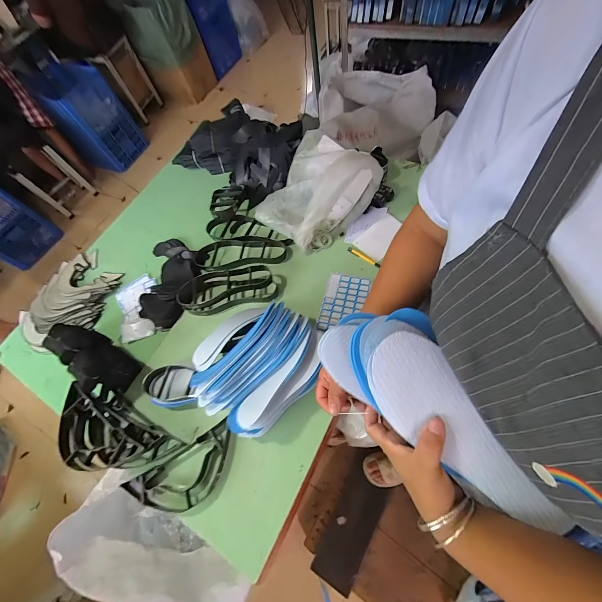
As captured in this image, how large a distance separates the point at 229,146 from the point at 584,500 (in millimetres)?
1136

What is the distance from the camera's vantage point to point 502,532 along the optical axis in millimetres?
279

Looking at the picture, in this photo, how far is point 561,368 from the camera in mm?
170

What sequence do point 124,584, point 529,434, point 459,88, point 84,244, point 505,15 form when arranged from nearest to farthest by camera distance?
1. point 529,434
2. point 124,584
3. point 505,15
4. point 459,88
5. point 84,244

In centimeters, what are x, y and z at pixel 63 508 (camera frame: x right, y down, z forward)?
(-115.0, 100.6, 135.5)

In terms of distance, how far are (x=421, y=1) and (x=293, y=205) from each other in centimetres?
134.4

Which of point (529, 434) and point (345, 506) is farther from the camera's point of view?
point (345, 506)

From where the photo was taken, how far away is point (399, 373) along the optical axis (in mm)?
293

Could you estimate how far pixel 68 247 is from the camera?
6.396 feet

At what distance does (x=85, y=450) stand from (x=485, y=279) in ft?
2.71

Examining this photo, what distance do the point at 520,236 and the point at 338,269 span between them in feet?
2.10

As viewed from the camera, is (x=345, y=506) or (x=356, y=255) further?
(x=345, y=506)

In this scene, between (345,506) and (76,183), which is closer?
(345,506)

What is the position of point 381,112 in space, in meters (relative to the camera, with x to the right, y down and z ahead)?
(0.435, -1.018, 1.513)

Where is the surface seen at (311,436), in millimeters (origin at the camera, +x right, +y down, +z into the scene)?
(23, 314, 651)

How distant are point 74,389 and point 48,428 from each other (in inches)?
49.84

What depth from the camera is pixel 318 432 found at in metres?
0.65

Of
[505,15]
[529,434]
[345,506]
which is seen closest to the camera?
[529,434]

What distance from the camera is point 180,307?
818 mm

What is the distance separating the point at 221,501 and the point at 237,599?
40.8cm

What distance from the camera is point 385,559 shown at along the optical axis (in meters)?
1.00

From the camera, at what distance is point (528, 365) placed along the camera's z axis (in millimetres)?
195

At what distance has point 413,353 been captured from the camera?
0.29 m
